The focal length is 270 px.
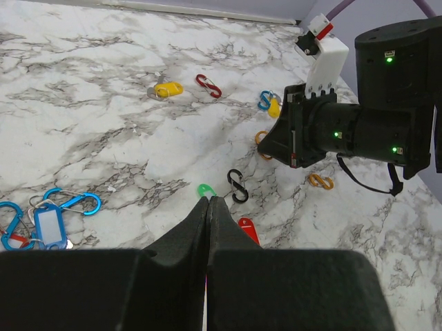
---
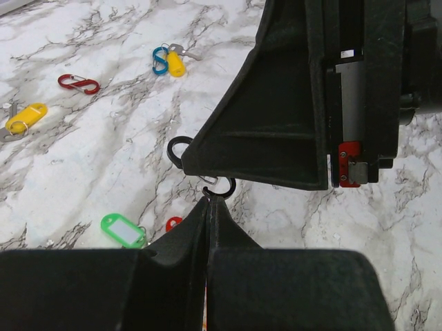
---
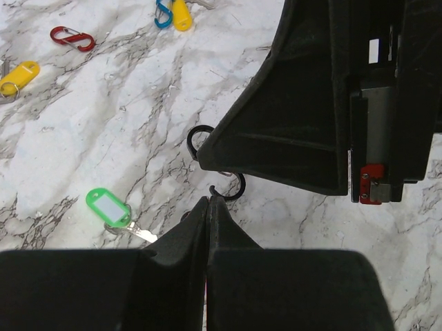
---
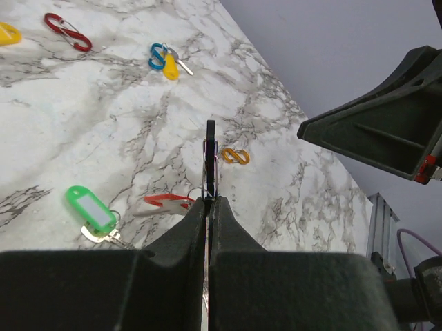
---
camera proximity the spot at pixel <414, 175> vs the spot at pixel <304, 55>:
The spot at pixel <414, 175>
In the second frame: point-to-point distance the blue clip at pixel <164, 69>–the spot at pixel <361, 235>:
12.7 in
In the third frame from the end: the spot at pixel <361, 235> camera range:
11.7 in
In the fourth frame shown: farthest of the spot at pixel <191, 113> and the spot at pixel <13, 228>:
The spot at pixel <191, 113>
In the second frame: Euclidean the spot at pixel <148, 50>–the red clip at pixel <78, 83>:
4.4 in
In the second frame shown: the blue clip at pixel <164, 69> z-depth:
14.6 in
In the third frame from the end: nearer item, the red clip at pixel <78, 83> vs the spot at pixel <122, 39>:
The red clip at pixel <78, 83>
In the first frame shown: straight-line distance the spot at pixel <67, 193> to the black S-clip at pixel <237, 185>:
7.9 in
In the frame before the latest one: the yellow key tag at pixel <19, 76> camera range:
11.4 in
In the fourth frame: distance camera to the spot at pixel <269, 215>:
14.8 in
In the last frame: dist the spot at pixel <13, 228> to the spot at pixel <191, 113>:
9.5 in
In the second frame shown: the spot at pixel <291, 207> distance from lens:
11.9 in
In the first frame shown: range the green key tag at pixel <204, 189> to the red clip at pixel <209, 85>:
7.5 in
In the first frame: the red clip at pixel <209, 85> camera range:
17.5 in
